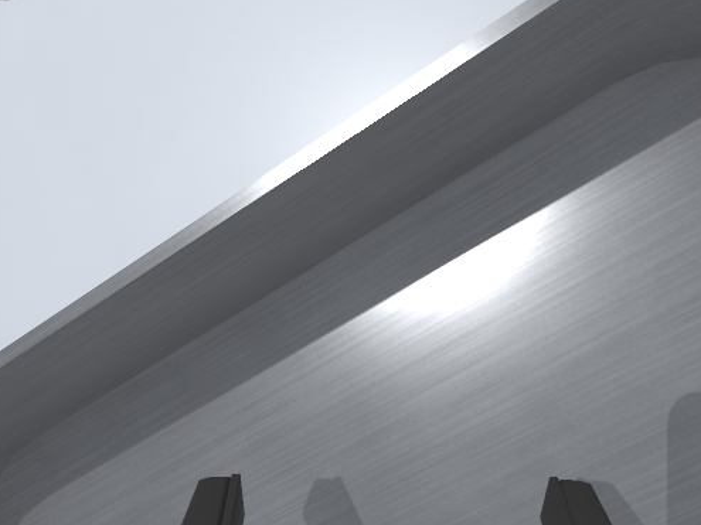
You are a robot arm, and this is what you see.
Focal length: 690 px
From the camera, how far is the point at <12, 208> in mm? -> 228 mm.
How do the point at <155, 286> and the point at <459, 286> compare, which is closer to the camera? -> The point at <155, 286>.
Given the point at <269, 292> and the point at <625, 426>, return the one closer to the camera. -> The point at <625, 426>.
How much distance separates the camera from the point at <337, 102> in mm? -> 195 mm.
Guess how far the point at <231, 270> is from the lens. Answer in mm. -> 155 mm.
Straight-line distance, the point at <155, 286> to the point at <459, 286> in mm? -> 79 mm.
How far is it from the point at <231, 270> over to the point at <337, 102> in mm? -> 66 mm.
